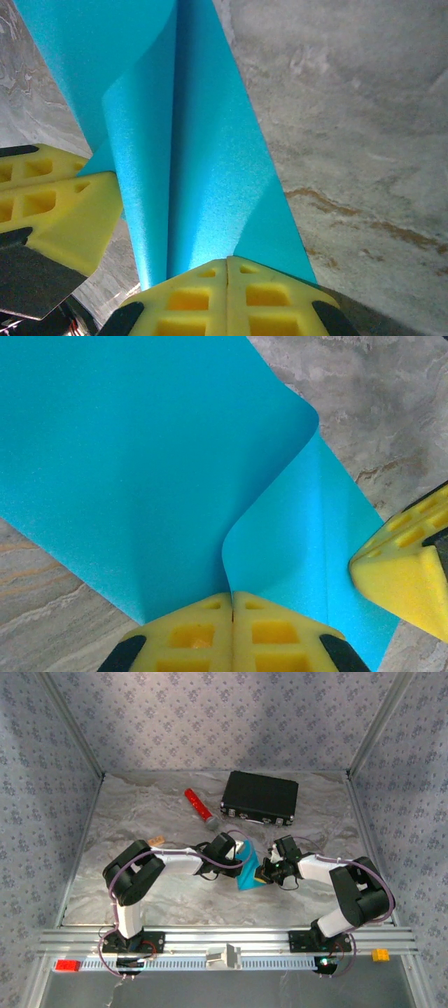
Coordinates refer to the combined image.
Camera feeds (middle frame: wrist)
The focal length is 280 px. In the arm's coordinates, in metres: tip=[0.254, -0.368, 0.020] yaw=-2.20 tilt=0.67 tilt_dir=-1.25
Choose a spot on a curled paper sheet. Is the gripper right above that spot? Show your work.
Curled paper sheet: pixel (140, 462)
Going straight down, the gripper lands at: (229, 606)
Offset right in the picture ≈ -0.031 m
Offset up in the picture ≈ 0.046 m
Picture right, in the arm's axes = (cos(yaw), sin(yaw)) = (cos(-2.20), sin(-2.20)) = (-0.589, -0.808)
Picture up, in the arm's axes = (-sin(yaw), cos(yaw)) = (0.808, -0.589)
Move = offset right · picture right + offset up · picture up = -0.031 · (-0.589, -0.808) + 0.046 · (0.808, -0.589) = (0.055, -0.002) m
Goal = tip + move = (0.254, -0.368) + (0.055, -0.002) = (0.309, -0.370) m
Distance to move = √(0.055² + (-0.002)²) = 0.055 m
Lined up (within 0.02 m)? 0.055 ≥ 0.02, so no
